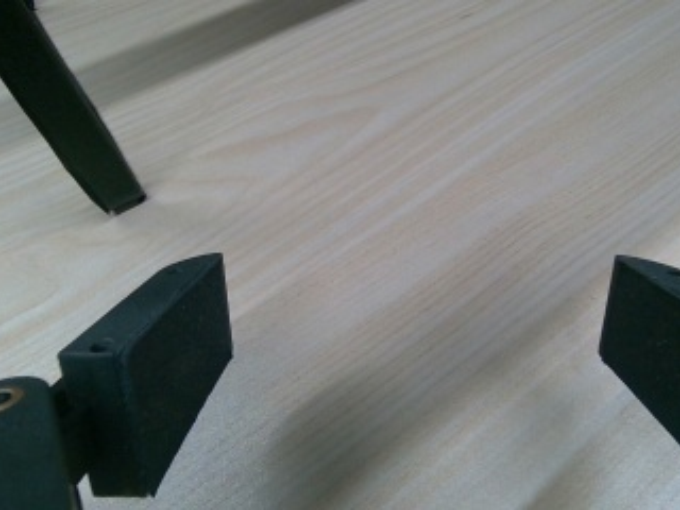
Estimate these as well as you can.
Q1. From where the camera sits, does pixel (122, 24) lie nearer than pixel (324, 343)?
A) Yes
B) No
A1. B

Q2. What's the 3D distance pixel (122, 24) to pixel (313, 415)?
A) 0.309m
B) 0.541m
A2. A

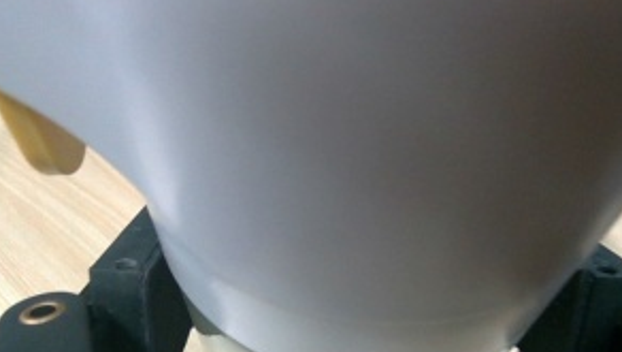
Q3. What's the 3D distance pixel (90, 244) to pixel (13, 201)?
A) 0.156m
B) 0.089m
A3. B

